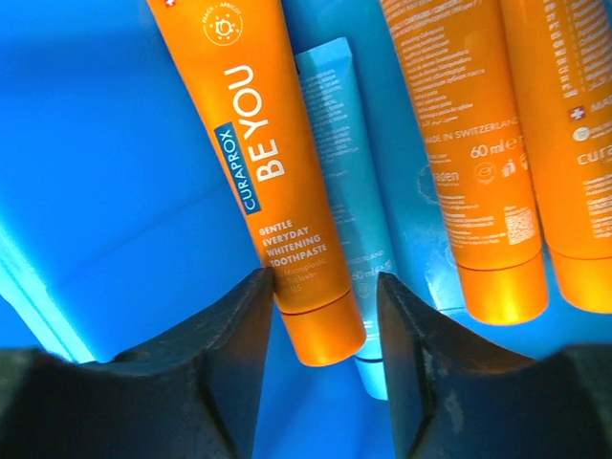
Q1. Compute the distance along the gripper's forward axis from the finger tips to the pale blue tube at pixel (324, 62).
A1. 0.063 meters

